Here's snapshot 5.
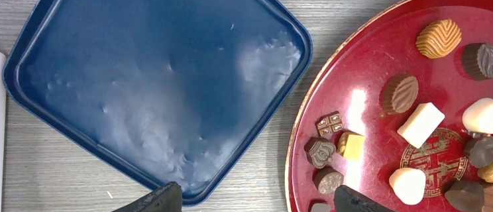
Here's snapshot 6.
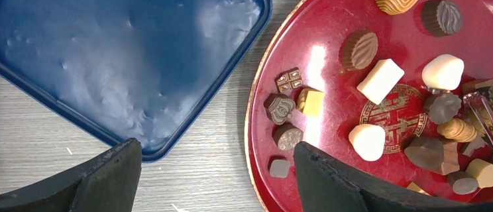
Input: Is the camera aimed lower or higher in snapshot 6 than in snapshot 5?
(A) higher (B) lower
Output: (B) lower
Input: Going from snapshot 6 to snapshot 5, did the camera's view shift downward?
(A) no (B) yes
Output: (A) no
